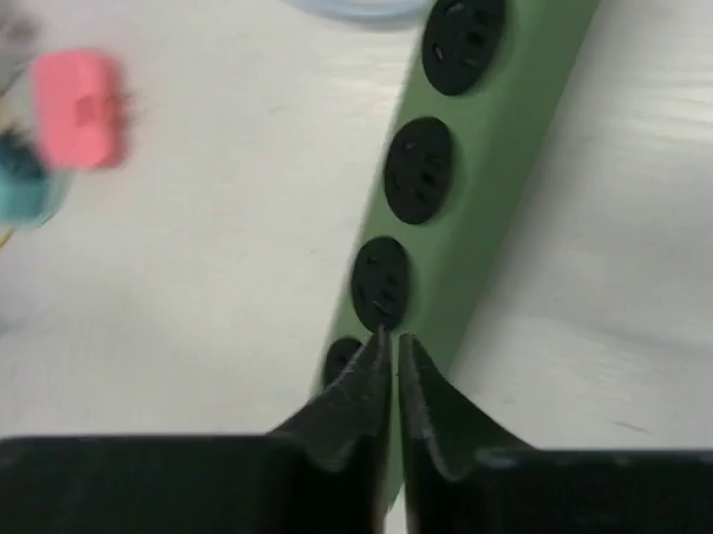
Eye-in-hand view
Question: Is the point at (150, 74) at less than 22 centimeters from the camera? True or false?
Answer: false

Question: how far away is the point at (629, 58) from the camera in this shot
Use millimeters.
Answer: 181 millimeters

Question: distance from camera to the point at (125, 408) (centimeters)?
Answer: 37.5 centimeters

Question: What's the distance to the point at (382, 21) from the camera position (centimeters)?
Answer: 22.9 centimeters

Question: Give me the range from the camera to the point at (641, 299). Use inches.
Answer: 7.5 inches

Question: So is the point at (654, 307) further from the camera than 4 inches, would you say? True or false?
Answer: true

